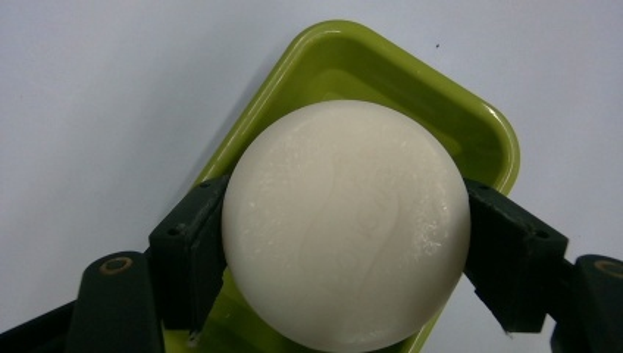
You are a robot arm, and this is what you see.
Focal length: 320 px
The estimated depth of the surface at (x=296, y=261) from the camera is 8 cm.
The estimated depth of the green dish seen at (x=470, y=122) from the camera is 12 cm.
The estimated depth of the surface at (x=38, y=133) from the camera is 14 cm.
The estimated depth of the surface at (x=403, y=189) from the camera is 8 cm.
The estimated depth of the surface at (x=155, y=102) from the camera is 15 cm.
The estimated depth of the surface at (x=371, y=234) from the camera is 8 cm.
